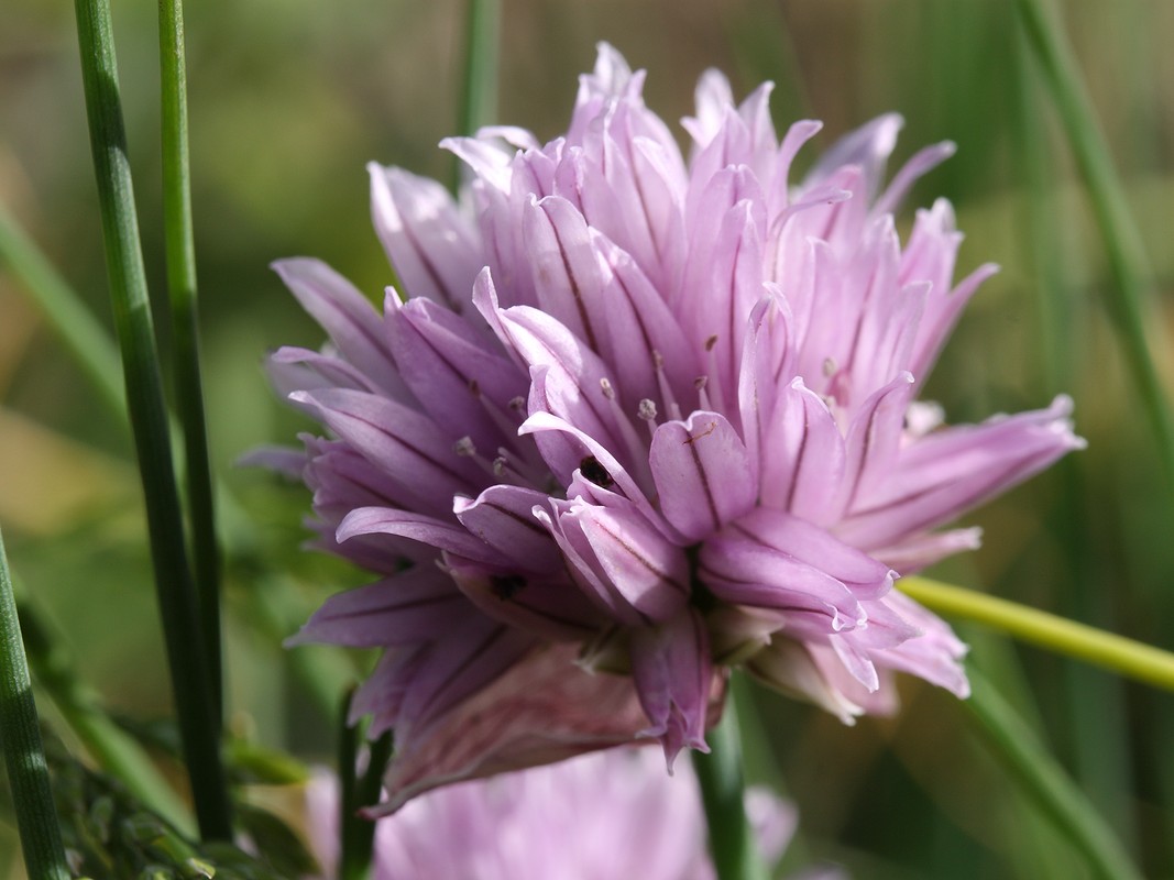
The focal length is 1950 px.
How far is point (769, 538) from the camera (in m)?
0.074
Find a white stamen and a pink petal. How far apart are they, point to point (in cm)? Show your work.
White stamen: at (666, 387), depth: about 7.6 cm
Pink petal: at (958, 472), depth: about 7.8 cm
Gap across the image: about 1.2 cm
Depth gap = 7.8 - 7.6 = 0.2 cm
Straight-line distance = sqrt(gap across the image^2 + depth gap^2) = sqrt(1.2^2 + 0.2^2) = 1.2 cm
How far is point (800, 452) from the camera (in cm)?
7.4
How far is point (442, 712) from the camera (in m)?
0.076
